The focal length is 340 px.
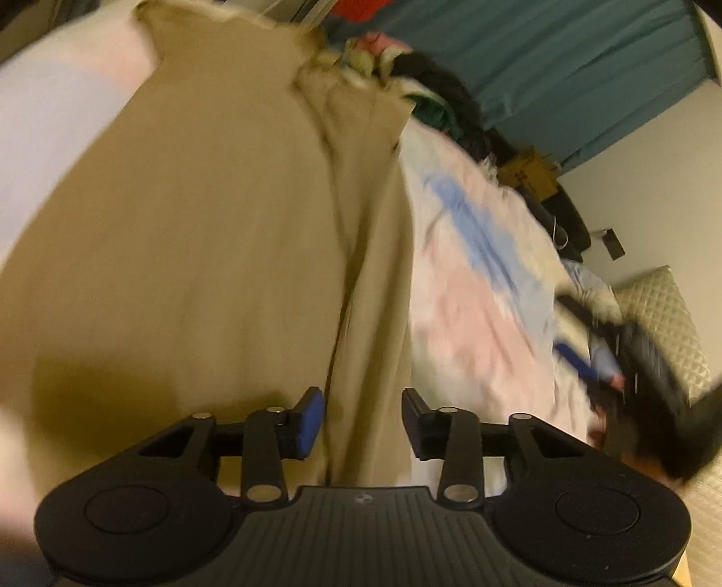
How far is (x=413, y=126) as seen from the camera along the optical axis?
24.55 inches

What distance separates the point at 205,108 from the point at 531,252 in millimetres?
782

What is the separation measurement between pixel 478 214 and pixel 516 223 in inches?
7.27

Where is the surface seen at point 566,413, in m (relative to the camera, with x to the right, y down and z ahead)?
(0.453, 0.224, 0.624)

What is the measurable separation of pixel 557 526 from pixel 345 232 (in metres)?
0.306

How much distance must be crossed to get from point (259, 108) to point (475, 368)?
16.35 inches

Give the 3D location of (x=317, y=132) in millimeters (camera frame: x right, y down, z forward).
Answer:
(-56, -224, 373)

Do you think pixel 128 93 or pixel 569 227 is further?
pixel 569 227

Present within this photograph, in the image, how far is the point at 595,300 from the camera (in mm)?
1040

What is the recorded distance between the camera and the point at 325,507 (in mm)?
57

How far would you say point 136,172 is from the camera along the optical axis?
0.202 m

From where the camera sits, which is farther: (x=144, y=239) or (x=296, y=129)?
(x=296, y=129)

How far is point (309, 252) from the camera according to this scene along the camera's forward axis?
0.923 ft

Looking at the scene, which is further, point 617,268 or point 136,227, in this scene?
point 617,268

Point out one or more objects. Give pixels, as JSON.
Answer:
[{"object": "tan garment", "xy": [202, 248]}]

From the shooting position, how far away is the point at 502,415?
1.391 feet

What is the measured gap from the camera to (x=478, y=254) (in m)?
0.579

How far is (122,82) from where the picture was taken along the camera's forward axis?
0.212m
